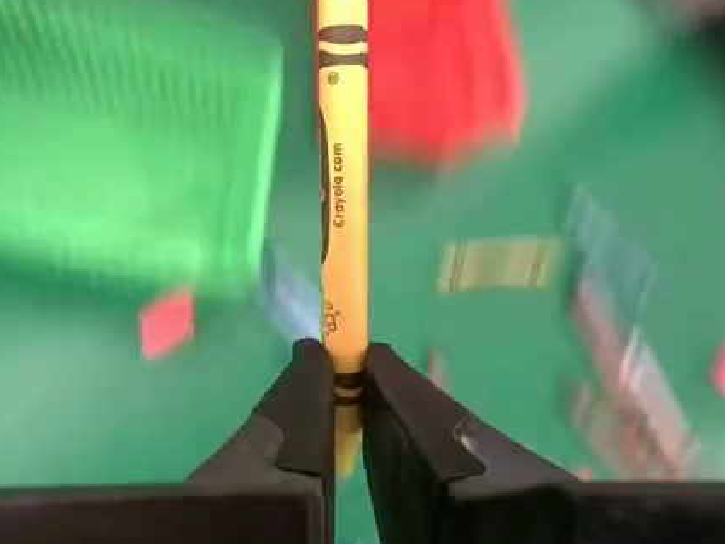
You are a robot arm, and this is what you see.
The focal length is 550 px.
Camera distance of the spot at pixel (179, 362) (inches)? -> 9 inches
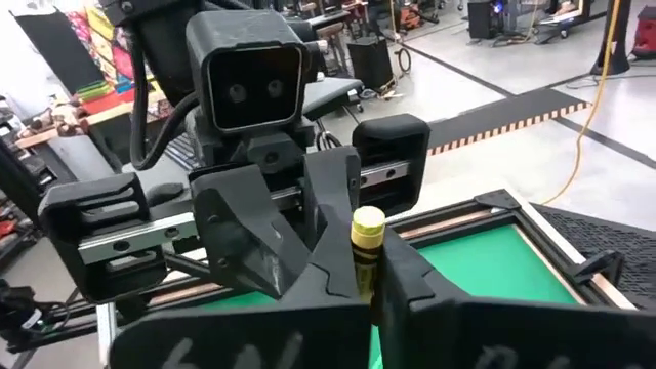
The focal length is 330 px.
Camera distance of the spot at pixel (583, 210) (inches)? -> 65 inches
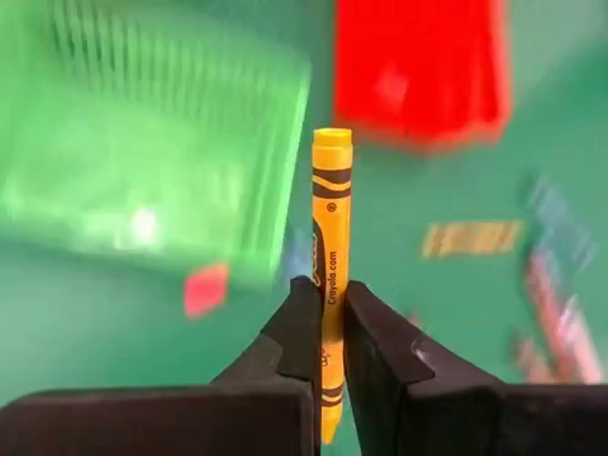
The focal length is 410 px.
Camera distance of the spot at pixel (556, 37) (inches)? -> 17 inches
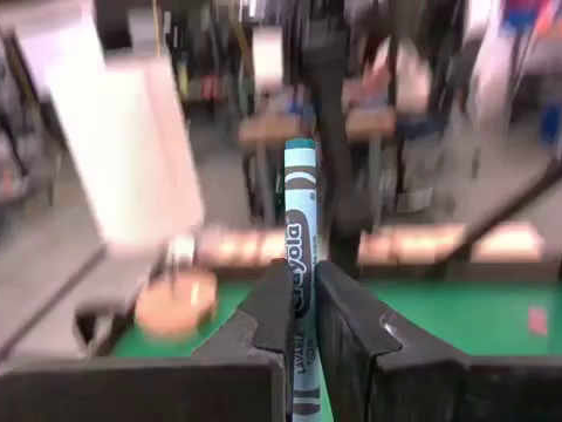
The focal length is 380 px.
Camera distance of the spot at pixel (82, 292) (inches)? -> 86 inches
